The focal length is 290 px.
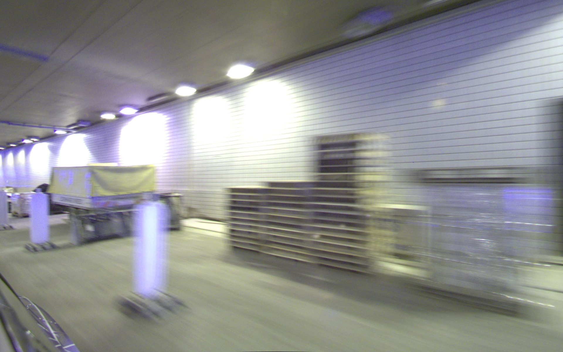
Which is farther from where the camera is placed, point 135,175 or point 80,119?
point 80,119

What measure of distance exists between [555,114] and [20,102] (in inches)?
612

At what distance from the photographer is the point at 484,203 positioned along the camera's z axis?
10.4 feet

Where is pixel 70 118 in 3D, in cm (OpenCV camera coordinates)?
(-1002, -264, 1420)

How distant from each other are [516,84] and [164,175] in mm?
10818

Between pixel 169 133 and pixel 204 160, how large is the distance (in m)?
2.41

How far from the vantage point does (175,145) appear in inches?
436

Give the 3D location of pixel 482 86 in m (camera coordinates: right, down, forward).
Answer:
(3.53, -1.48, 5.01)

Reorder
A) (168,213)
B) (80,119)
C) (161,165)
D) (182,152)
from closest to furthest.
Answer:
(168,213) → (182,152) → (161,165) → (80,119)

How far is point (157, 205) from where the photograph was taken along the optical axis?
27.7ft

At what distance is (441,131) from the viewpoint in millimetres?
5412

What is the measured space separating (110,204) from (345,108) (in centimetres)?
711

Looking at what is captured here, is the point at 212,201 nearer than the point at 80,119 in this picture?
Yes

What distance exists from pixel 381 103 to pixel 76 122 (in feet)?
51.3

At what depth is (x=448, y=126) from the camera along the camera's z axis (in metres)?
5.33

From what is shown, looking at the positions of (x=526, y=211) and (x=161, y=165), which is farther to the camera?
(x=161, y=165)

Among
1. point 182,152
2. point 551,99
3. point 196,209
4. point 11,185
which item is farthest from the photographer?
point 11,185

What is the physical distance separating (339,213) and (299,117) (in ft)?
12.0

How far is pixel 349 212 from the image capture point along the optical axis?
4377 millimetres

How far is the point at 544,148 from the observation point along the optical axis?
4.49 m

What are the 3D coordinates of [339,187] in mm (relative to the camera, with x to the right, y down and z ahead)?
(946, 187, 4407)

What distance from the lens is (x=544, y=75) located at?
14.8ft

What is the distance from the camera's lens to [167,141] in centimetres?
1136
